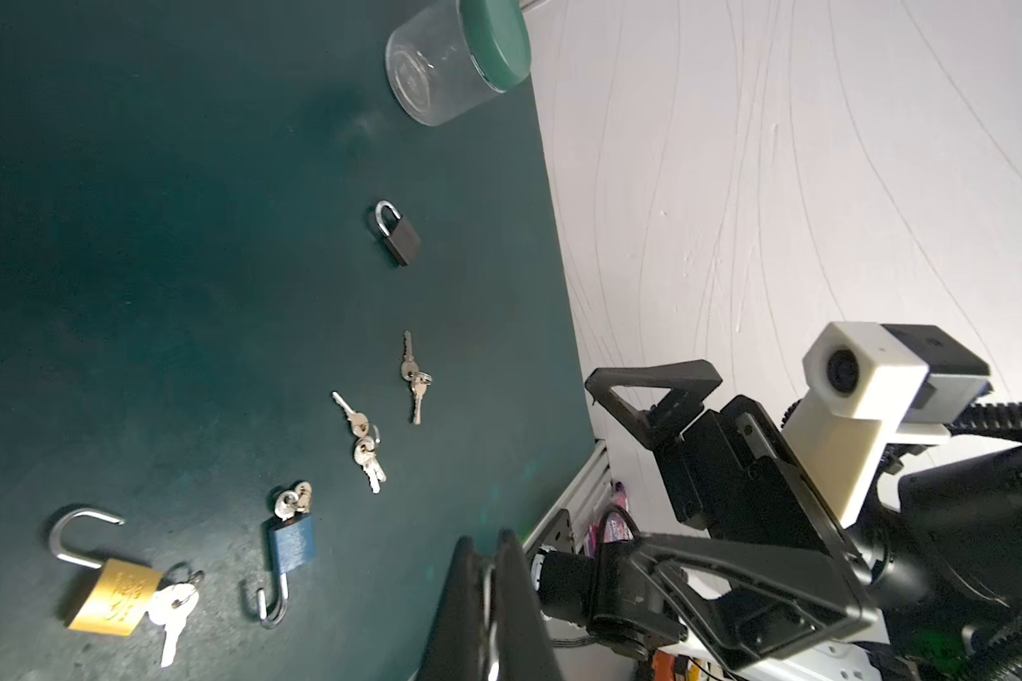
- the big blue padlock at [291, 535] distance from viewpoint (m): 0.251
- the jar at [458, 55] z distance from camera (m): 0.346
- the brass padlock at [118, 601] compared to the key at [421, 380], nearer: brass padlock
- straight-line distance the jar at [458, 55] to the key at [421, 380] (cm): 25.4
